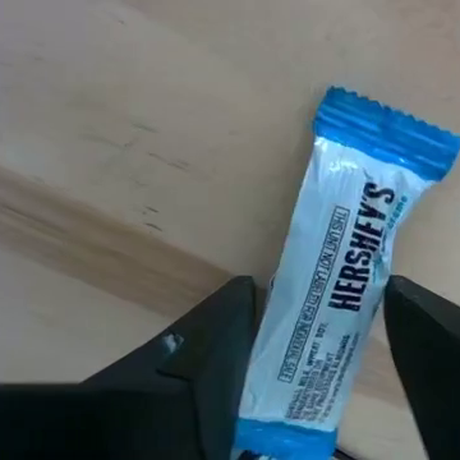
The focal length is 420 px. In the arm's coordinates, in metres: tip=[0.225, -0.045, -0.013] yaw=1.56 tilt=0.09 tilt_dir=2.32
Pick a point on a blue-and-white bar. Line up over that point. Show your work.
Blue-and-white bar: pixel (344, 261)
Going straight down, the gripper lands at: (327, 299)
Gap right in the picture ≈ 0.002 m
Gap up in the picture ≈ 0.015 m
Picture right, in the arm's axes = (cos(yaw), sin(yaw)) = (cos(1.56), sin(1.56)) = (0.011, 1.000)
Picture up, in the arm's axes = (-sin(yaw), cos(yaw)) = (-1.000, 0.011)
Move = gap right × picture right + gap up × picture up = 0.002 × (0.011, 1.000) + 0.015 × (-1.000, 0.011) = (-0.015, 0.002) m
Target = tip + move = (0.225, -0.045) + (-0.015, 0.002) = (0.210, -0.043) m
Distance to move = √((-0.015)² + 0.002²) = 0.015 m
Lined up before moving (within 0.02 m)? 0.015 < 0.02, so yes
